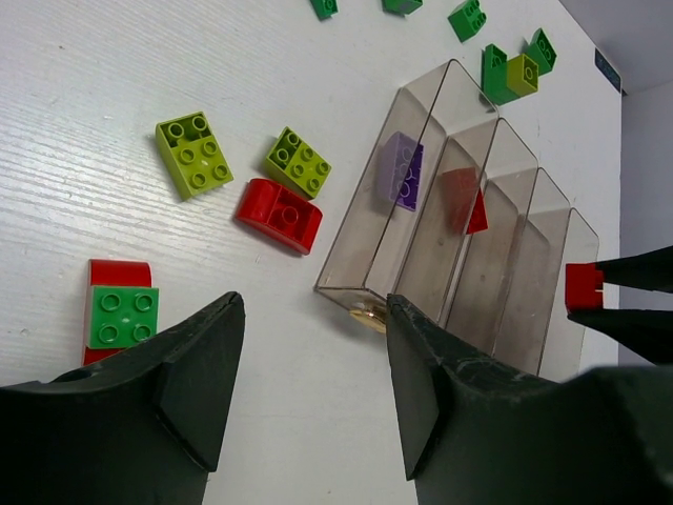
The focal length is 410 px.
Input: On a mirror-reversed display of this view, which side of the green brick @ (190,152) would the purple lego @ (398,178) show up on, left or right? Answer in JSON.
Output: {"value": "left"}
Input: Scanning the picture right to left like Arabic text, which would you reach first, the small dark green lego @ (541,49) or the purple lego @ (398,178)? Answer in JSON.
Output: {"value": "the small dark green lego"}
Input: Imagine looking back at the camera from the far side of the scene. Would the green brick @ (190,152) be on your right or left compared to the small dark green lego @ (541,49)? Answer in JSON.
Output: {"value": "right"}
